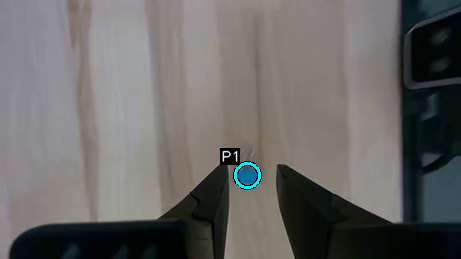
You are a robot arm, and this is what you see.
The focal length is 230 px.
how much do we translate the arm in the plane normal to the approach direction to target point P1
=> left: 0.0 centimeters; down: 2.7 centimeters
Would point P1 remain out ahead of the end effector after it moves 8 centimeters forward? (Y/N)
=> N
